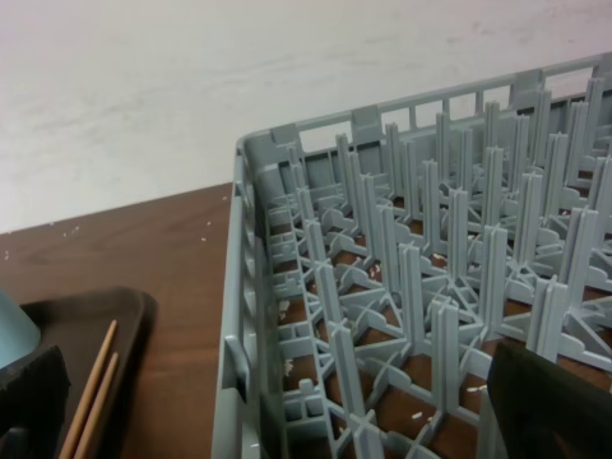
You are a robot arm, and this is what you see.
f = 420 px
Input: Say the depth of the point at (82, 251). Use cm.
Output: About 51.0 cm from the camera.
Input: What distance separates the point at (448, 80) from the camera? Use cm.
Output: Maybe 56.7 cm.
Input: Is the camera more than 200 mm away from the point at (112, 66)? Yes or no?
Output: yes
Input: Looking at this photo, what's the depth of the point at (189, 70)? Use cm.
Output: Roughly 52.6 cm.
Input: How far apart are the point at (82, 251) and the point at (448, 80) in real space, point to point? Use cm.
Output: Close to 53.2 cm.
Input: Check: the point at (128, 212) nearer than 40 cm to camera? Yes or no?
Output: no
